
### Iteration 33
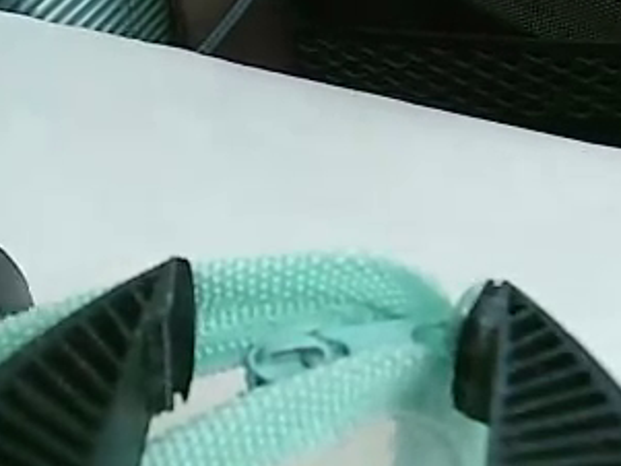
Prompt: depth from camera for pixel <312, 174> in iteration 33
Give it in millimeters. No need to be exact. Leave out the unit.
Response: 346


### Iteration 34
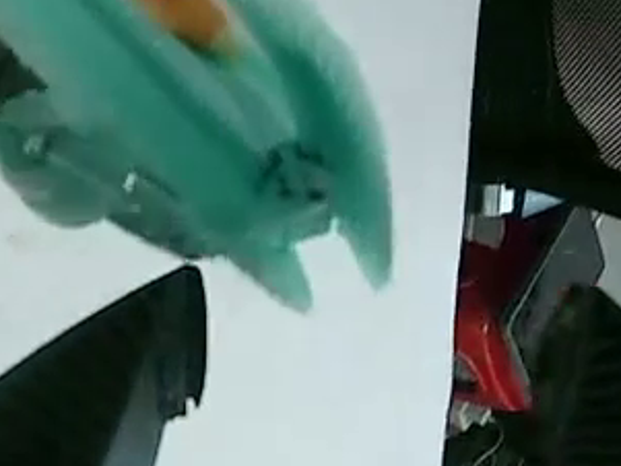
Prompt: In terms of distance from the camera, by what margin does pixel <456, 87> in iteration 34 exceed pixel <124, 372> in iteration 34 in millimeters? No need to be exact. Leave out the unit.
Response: 398

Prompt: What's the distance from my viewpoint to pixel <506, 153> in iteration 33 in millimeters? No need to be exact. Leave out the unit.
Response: 351

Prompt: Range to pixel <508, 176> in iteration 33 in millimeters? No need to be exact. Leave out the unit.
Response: 346

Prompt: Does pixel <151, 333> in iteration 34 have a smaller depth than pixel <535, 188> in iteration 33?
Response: yes

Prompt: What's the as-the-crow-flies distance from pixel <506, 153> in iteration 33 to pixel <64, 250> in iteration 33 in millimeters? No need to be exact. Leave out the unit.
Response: 166

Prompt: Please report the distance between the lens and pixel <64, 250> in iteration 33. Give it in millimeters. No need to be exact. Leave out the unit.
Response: 327

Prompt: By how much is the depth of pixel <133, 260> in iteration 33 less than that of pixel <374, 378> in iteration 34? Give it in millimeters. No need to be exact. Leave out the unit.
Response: 196

